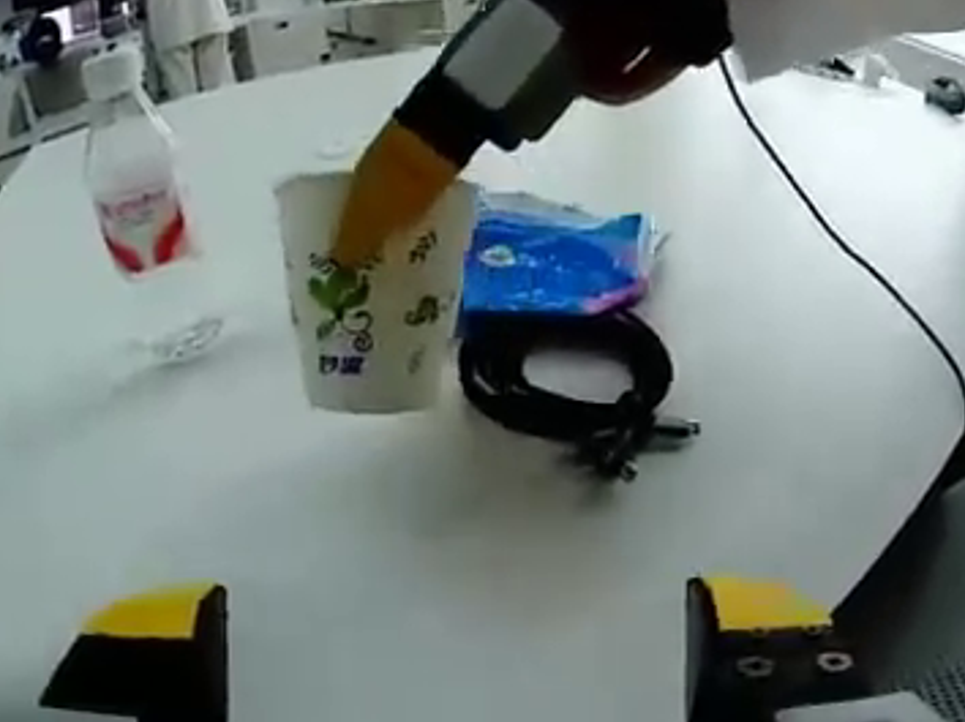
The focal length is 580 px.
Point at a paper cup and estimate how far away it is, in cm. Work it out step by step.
Position in the image: (377, 322)
Opposite edges: (287, 287), (458, 302)
Size in pixels = √((458 − 287)² + (302 − 287)²) = 172 px
True size ≈ 5.9 cm
Depth = focal length × true size ÷ size in pixels = 580 × 5.9 ÷ 172 = 19.9 cm
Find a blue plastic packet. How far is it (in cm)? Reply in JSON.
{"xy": [541, 257], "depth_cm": 32.7}
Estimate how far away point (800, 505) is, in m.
0.21
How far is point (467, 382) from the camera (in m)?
0.28
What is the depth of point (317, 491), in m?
0.24
